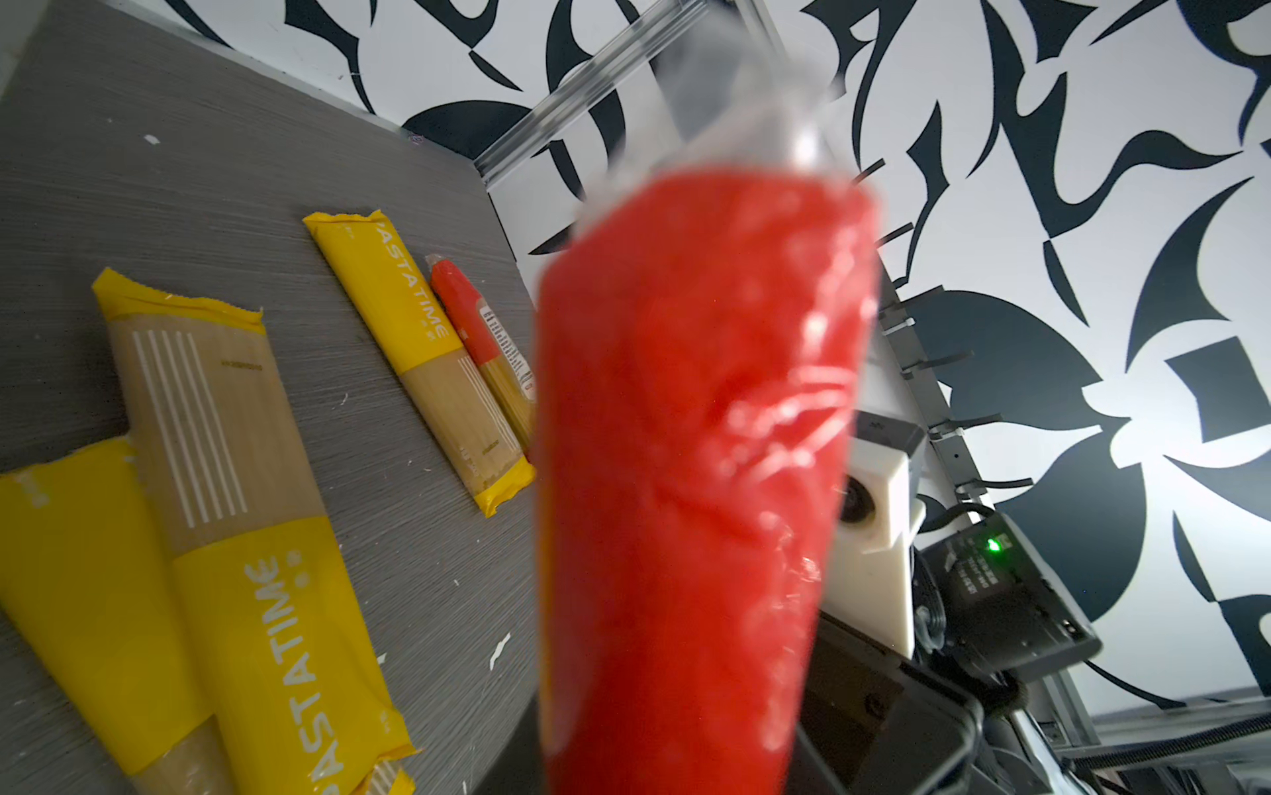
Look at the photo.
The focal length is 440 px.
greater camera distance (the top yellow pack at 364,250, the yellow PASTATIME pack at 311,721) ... the top yellow pack
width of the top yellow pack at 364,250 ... 7.2 cm
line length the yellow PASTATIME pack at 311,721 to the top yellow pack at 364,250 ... 34.9 cm
